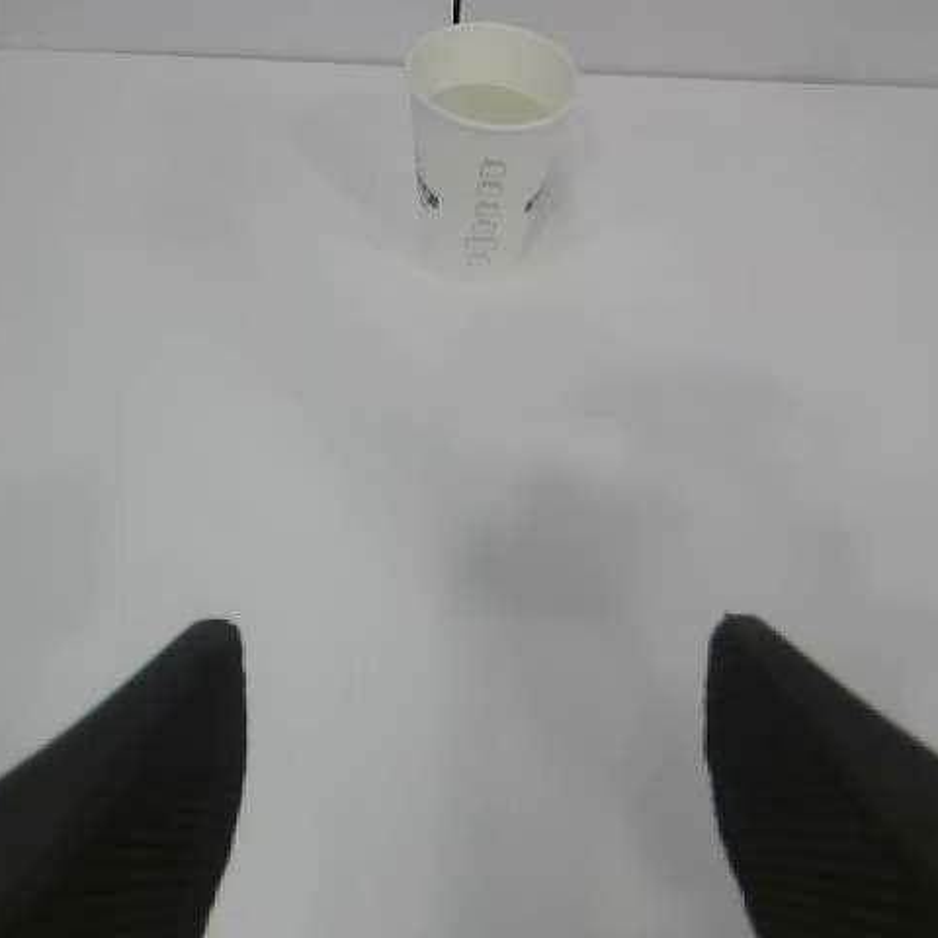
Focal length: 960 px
how to center the jaws on the paper cup at column 489, row 145? left or right, up or down, how much

Right: 0.006 m, up: 0.049 m

How far does the TCP still need to travel forward to reach the level of the paper cup at column 489, row 145?

0.303 m

